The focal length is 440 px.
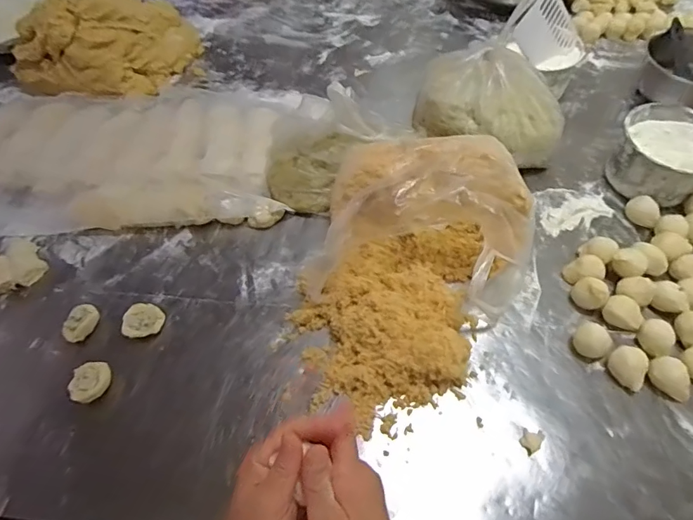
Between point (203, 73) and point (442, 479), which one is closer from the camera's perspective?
point (442, 479)

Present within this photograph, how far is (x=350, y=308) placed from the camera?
57.6 centimetres

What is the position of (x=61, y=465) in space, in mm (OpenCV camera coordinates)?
(-334, 242, 517)

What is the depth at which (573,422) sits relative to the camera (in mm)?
533

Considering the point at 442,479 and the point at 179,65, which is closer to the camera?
the point at 442,479

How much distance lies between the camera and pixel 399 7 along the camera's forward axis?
1060 mm

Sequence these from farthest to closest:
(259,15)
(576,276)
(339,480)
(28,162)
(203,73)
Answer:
(259,15) → (203,73) → (28,162) → (576,276) → (339,480)

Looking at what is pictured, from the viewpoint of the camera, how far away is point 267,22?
3.449 ft

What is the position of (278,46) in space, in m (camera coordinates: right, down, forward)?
(-0.153, -0.479, 0.988)

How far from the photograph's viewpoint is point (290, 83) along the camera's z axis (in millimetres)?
921

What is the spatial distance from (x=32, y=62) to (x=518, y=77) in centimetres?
91.1

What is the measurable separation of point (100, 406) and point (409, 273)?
437 mm

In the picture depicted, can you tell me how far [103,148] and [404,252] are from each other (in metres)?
0.549

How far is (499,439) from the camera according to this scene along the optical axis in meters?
0.521

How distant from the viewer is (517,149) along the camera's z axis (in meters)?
0.692

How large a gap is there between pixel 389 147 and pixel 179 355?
41.1 cm

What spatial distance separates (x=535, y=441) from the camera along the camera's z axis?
51.5cm

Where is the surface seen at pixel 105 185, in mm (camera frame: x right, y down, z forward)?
(-393, -122, 718)

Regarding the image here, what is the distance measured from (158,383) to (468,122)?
0.593 meters

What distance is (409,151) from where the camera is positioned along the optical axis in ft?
2.007

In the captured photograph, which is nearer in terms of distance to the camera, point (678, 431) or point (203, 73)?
point (678, 431)

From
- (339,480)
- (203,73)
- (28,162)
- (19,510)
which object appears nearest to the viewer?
(339,480)

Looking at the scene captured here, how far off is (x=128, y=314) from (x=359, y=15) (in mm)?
862
